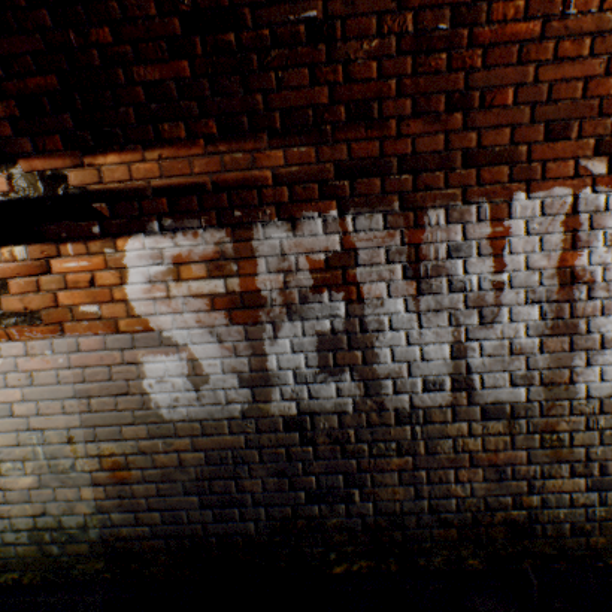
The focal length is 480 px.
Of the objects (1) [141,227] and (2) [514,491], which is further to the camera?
(2) [514,491]

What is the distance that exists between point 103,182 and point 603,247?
2.58 meters

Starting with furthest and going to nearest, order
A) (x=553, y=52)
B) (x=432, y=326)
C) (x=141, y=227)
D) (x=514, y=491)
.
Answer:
(x=514, y=491), (x=432, y=326), (x=141, y=227), (x=553, y=52)

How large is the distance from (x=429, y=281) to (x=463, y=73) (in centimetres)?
103

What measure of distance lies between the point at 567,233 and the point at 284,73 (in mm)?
1628

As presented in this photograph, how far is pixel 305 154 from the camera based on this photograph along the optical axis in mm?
2290

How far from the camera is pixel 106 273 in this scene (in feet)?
8.40

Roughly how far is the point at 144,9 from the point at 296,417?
7.19 ft

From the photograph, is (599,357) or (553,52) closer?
(553,52)

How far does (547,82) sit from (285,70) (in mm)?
1207

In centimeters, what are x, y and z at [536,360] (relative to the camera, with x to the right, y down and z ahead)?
(123, 27, 267)

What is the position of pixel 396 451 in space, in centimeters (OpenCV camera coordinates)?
(50, 80, 285)

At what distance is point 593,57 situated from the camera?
6.74 ft

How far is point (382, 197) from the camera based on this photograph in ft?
7.82

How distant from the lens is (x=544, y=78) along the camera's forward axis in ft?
6.91

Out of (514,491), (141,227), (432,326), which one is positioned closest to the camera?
(141,227)

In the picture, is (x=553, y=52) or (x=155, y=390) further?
(x=155, y=390)

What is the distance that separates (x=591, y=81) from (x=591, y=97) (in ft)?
0.25

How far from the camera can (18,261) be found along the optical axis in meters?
2.50

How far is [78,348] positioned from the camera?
8.90 feet

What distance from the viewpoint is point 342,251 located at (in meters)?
2.49

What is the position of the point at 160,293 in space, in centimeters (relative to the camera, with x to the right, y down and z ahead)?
(-80, -8, 259)

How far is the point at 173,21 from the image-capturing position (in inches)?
75.2
